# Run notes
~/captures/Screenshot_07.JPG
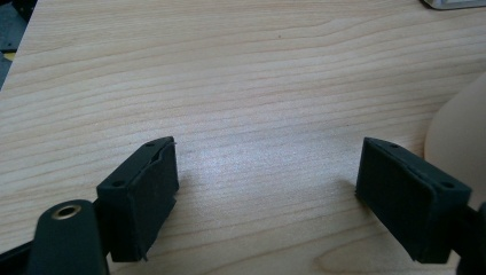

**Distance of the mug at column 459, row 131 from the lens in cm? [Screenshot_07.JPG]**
From the lens, the mug at column 459, row 131 is about 9.3 centimetres away.

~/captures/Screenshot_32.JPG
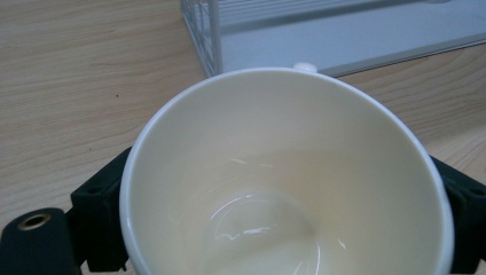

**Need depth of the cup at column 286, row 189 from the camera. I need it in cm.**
The cup at column 286, row 189 sits 11.9 centimetres from the camera.

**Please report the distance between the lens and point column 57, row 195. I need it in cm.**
The distance between the camera and point column 57, row 195 comes out to 15.6 centimetres.

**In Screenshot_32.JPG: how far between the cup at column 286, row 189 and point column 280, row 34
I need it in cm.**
The distance separating the cup at column 286, row 189 and point column 280, row 34 is roughly 18.1 centimetres.

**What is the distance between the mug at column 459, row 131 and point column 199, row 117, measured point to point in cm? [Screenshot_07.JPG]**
In the real scene, the mug at column 459, row 131 and point column 199, row 117 are separated by 10.6 centimetres, point to point.

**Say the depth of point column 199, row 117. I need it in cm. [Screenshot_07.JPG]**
Point column 199, row 117 is at a depth of 12.1 centimetres.

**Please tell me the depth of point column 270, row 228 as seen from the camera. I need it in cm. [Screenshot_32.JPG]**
The scene depth at point column 270, row 228 is 11.4 centimetres.

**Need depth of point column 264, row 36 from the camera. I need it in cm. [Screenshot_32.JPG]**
The distance between the camera and point column 264, row 36 comes out to 24.5 centimetres.

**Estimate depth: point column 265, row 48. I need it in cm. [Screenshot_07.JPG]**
Judging by eye, point column 265, row 48 is 14.4 centimetres from the camera.

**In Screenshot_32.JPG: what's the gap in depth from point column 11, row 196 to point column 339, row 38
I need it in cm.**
Point column 339, row 38 sits deeper in the scene than point column 11, row 196, by 8.8 centimetres.

